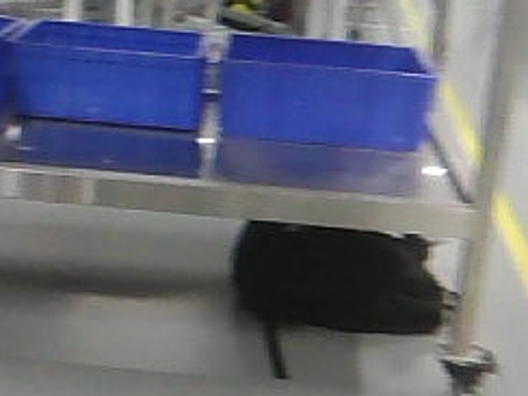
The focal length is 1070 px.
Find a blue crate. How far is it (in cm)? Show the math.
Position in the image: (288, 89)
Edge pixels: (222, 84), (431, 101)
Size in the image = √((431 - 222)² + (101 - 84)²) = 210 px
True size ≈ 43.2 cm
Distance = focal length × true size / size in the image = 1070 × 43.2 / 210 = 220.1 cm
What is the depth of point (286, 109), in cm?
223.0
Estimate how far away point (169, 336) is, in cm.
221.8
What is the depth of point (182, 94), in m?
2.25
